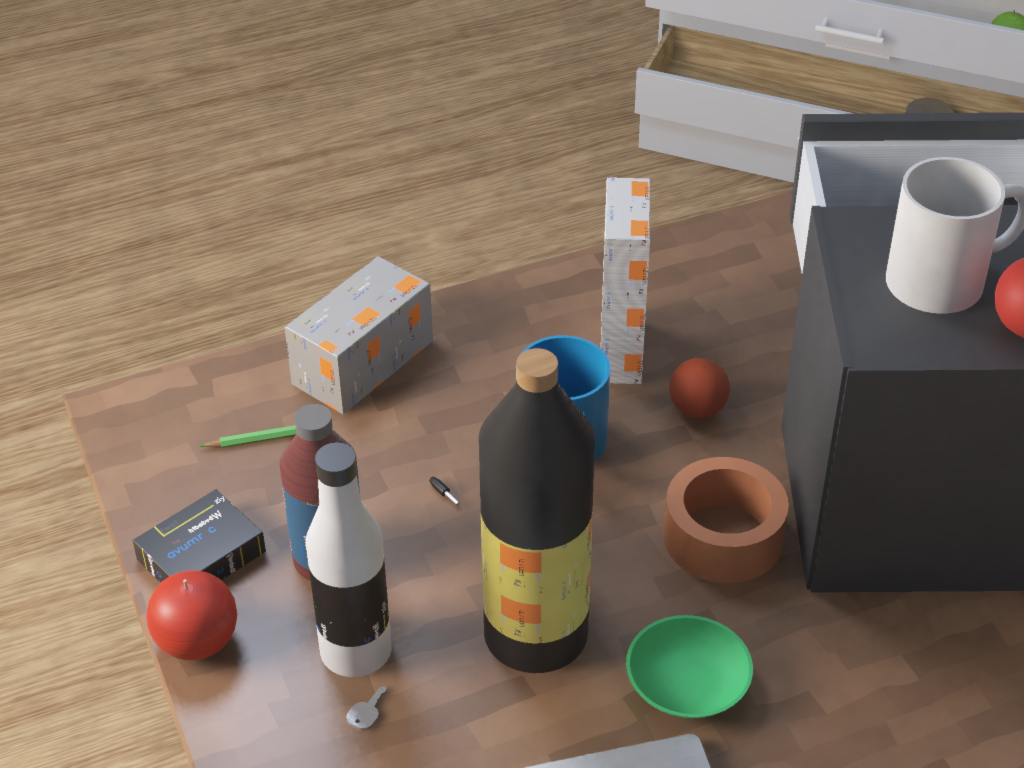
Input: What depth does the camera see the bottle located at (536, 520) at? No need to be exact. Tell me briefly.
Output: Around 1.4 metres.
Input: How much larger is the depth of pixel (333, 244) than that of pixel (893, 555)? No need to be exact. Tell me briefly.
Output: Pixel (333, 244) is farther by 1.7 metres.
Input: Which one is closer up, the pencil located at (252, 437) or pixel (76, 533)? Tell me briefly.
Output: The nearer one is the pencil located at (252, 437).
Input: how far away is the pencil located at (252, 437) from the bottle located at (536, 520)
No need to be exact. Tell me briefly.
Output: About 0.4 metres apart.
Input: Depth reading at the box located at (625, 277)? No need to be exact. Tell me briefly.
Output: Approximately 1.6 metres.
